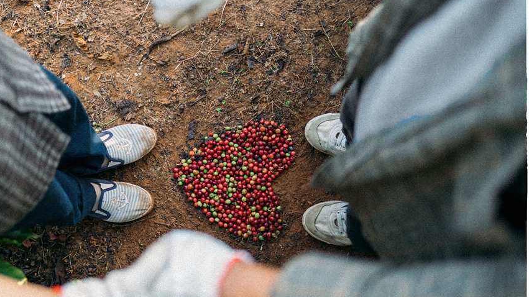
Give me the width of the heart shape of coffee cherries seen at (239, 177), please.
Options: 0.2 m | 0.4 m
0.4 m

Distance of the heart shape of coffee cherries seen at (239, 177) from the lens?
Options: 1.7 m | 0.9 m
1.7 m

